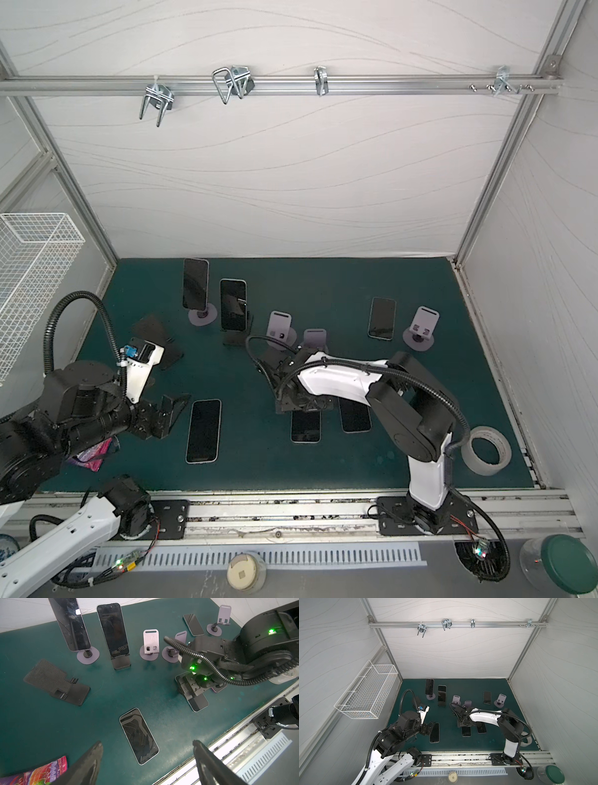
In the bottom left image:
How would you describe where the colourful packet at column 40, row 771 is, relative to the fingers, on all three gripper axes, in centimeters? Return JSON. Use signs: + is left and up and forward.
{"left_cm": 26.6, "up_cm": -20.5, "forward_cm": 8.9}
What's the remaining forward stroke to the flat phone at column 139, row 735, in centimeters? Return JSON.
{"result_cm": 17.3}
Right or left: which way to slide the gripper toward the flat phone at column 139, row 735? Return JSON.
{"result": "left"}
